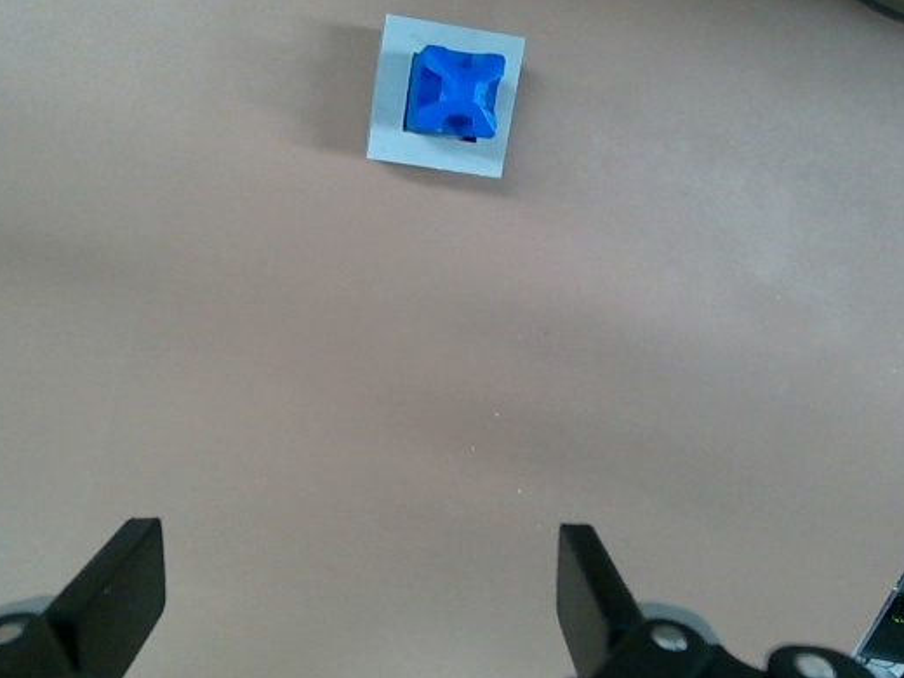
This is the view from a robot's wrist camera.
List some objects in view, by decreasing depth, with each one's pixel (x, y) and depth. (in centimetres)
1. light blue square block: [402, 37]; 42.3 cm
2. blue plastic block: [451, 93]; 40.3 cm

